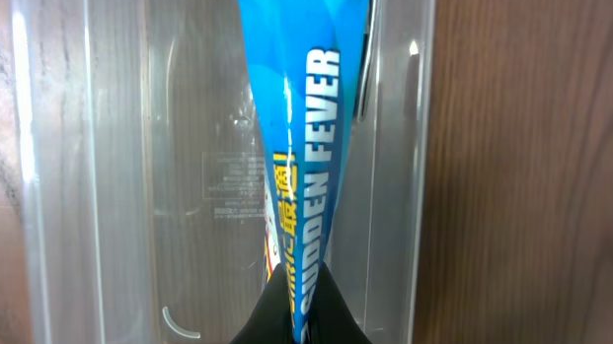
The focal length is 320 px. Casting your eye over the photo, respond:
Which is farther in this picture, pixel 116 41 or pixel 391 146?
pixel 391 146

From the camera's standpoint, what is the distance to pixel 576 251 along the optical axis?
0.894 feet

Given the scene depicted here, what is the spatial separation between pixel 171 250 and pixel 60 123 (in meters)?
0.10

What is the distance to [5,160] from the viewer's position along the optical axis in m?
0.18

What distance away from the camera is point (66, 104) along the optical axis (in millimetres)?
181

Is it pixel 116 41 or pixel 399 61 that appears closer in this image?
pixel 116 41

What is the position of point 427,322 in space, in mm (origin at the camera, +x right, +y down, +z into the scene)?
(95, 118, 250)

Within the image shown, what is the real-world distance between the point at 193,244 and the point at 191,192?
0.113 ft

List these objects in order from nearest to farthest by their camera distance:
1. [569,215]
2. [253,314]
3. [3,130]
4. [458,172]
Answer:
[253,314]
[3,130]
[458,172]
[569,215]

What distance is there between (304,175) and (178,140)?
15.5 cm

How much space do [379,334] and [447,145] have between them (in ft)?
0.49

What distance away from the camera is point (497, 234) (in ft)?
0.83

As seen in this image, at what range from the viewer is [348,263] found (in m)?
0.23

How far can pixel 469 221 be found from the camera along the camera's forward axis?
247 mm

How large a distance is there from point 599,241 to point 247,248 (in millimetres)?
297

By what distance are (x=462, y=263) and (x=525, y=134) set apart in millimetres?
111

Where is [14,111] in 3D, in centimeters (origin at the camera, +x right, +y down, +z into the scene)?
(-16.5, -3.4, 17.6)

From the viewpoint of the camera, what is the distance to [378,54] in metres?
0.22

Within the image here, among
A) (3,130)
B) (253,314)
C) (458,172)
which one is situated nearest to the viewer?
(253,314)

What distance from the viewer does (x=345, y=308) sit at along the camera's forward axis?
0.07 m

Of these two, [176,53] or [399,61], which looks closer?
[176,53]

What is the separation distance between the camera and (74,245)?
191mm

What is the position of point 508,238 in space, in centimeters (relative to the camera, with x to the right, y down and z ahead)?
(16.1, 5.3, 25.6)
